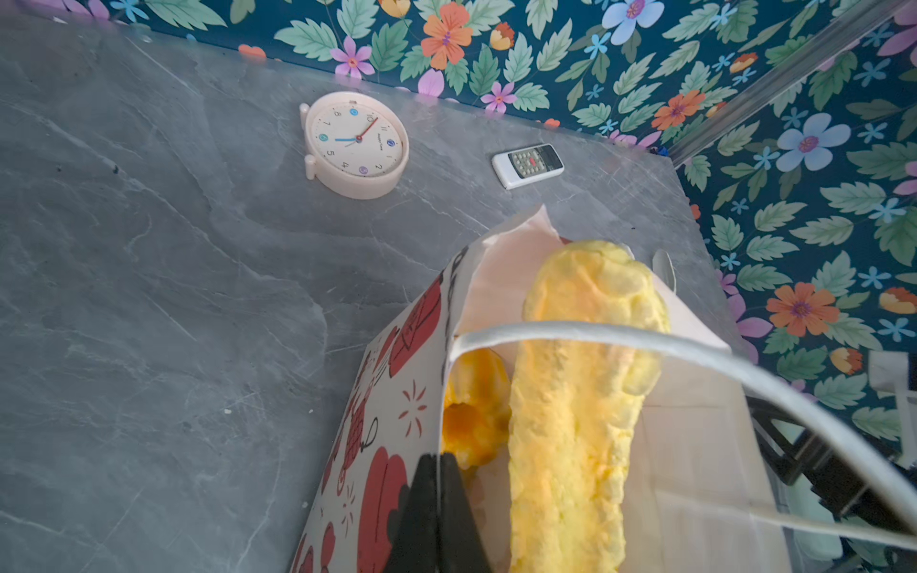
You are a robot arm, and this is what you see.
Moving rightward in the image from the round cream clock, is the gripper heading away from or toward the white remote control?
a) toward b) away from
-> a
Name the side of the white remote control where the round cream clock isn't, right or left.
a) left b) right
-> b
